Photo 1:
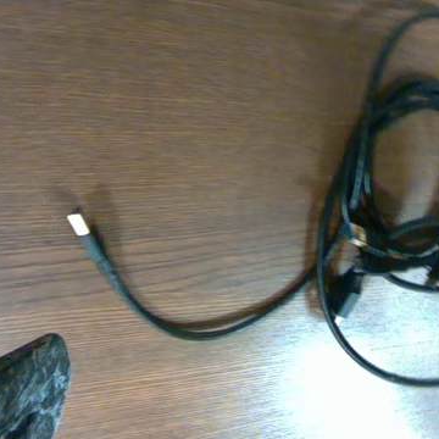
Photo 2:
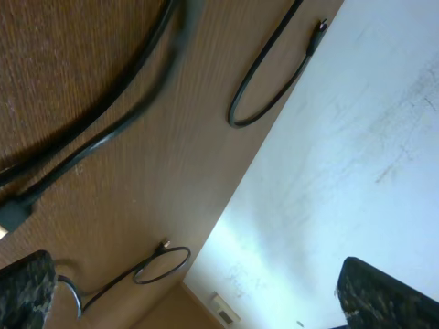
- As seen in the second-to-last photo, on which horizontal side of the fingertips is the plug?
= right
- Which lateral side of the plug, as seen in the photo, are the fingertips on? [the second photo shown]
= right
